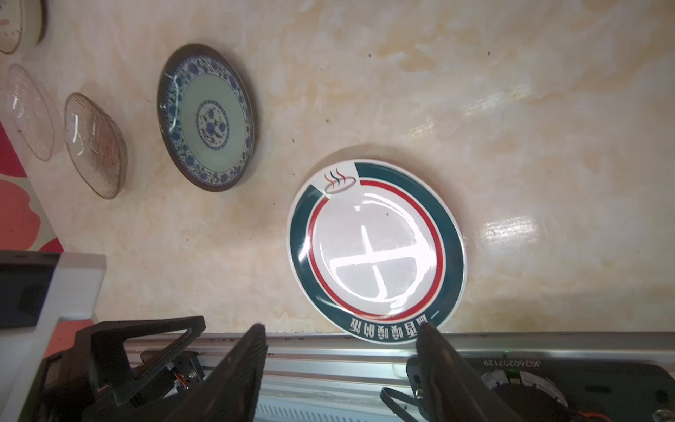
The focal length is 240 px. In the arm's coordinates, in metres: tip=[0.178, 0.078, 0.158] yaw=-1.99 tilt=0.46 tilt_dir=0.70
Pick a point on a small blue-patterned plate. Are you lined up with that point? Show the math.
Small blue-patterned plate: pixel (206, 118)
Going straight down, the gripper lands at: (401, 218)
Gap right in the picture ~ -0.239 m
Gap up in the picture ~ 0.089 m
Picture right, in the arm's axes = (cos(yaw), sin(yaw)) = (cos(-1.99), sin(-1.99)) = (-0.407, -0.913)
Picture up, in the arm's axes = (-sin(yaw), cos(yaw)) = (0.913, -0.407)
Move = gap right * picture right + gap up * picture up = -0.239 * (-0.407, -0.913) + 0.089 * (0.913, -0.407) = (0.179, 0.182) m
New position = tip + move = (0.178, 0.078) + (0.179, 0.182) = (0.357, 0.260) m
Length of the move = sqrt(0.179**2 + 0.182**2) = 0.255 m
Lined up (within 0.02 m)? 0.255 >= 0.02, so no
